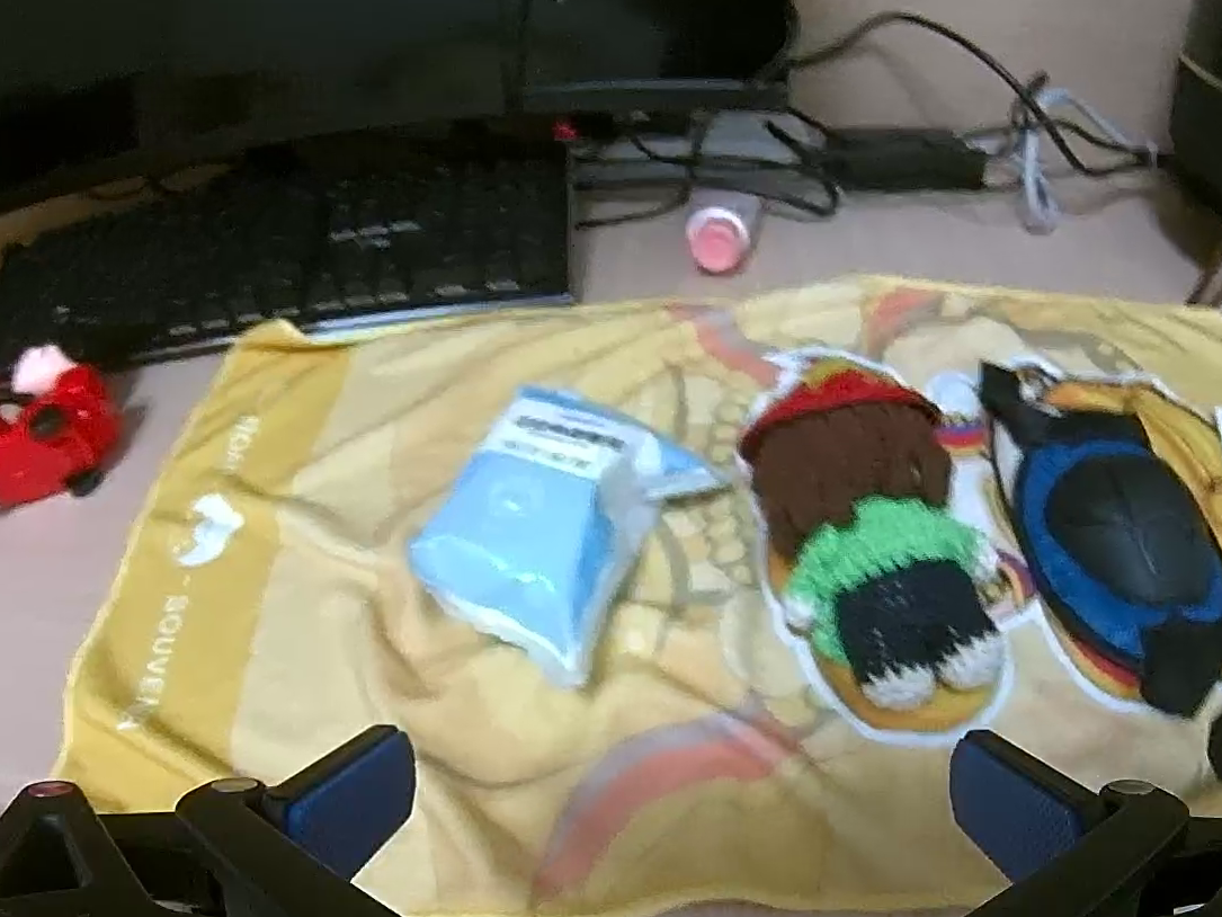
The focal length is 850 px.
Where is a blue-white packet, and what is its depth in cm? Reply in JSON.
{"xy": [531, 546], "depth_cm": 27.3}
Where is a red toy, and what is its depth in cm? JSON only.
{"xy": [55, 445], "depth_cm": 33.1}
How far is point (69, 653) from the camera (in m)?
0.290
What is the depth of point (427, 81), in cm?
41.8
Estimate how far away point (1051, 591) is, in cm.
30.6
